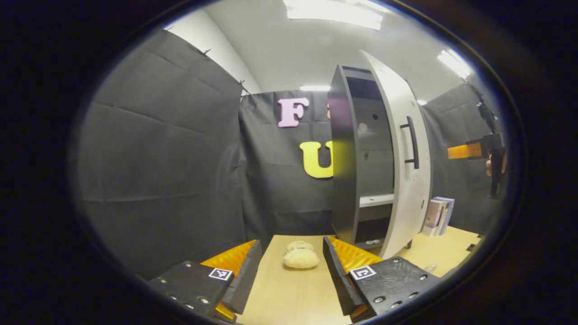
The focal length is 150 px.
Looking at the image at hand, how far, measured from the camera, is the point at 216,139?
0.85 m

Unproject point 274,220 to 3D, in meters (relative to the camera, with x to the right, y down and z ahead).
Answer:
(-0.102, 0.471, 0.985)

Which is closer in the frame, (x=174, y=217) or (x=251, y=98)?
(x=174, y=217)

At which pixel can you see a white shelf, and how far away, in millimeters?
(376, 199), 470 millimeters

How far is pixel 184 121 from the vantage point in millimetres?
580

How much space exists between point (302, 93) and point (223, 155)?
97.5 cm

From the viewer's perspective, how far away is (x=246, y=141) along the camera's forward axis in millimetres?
1094

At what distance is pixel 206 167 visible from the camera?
29.22 inches

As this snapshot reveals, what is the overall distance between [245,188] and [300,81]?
270.2 centimetres

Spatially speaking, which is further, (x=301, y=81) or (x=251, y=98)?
(x=301, y=81)

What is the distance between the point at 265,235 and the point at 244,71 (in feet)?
8.78

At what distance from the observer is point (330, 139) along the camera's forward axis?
1.12 m

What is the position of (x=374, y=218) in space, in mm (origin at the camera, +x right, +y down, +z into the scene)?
(498, 356, 674)

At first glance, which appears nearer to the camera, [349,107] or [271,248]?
[349,107]

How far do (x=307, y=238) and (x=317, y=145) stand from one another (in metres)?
0.77

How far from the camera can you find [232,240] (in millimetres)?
805

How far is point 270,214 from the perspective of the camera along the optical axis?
993 mm

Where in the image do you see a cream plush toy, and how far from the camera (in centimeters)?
(300, 258), 45.1 centimeters

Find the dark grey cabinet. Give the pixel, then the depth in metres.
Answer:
(343, 158), 0.573 metres

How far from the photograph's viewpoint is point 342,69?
0.46 meters

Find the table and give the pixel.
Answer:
(289,298)
